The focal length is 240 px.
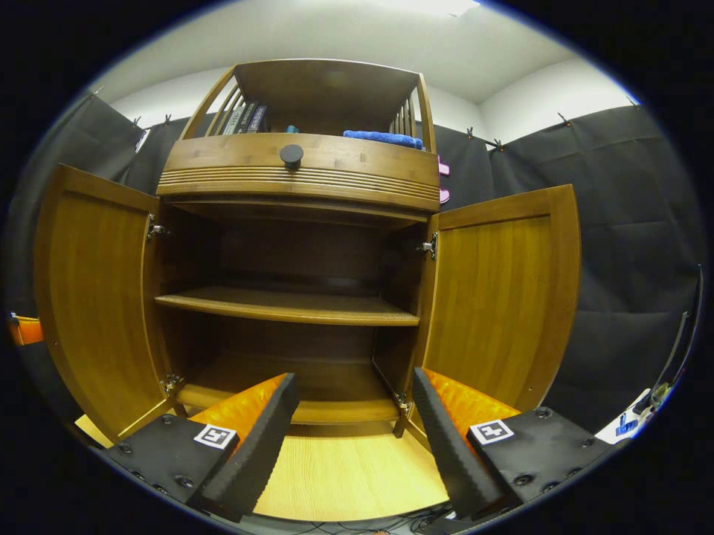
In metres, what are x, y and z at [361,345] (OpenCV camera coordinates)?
(0.016, 0.322, 0.817)

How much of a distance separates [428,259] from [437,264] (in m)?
0.032

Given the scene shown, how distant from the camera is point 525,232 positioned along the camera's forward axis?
0.765 ft

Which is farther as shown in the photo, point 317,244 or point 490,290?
point 317,244

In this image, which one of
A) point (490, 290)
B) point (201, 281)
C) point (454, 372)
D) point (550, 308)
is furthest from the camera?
point (201, 281)

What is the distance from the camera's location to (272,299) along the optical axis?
1.795 ft

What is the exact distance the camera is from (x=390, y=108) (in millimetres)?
672

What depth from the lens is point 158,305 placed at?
1.141 feet

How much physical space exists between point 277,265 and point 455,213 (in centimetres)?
58.4

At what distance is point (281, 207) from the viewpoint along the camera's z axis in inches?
16.91

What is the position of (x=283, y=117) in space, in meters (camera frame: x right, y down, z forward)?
(-0.266, -0.637, 0.689)

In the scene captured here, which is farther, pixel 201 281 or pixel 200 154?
pixel 201 281

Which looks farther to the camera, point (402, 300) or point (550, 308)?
point (402, 300)

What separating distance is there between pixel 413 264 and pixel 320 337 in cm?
46.4

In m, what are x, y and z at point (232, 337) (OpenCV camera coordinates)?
(-0.445, 0.284, 0.732)

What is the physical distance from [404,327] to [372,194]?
0.350 m

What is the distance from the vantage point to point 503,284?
0.268 meters

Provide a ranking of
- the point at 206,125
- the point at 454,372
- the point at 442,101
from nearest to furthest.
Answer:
the point at 454,372 → the point at 206,125 → the point at 442,101

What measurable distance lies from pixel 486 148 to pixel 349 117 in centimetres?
96.3

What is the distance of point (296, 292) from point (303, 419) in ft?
1.313

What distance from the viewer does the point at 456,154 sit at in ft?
3.623

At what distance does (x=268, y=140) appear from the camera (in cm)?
35.6

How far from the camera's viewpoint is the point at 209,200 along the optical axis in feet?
1.177
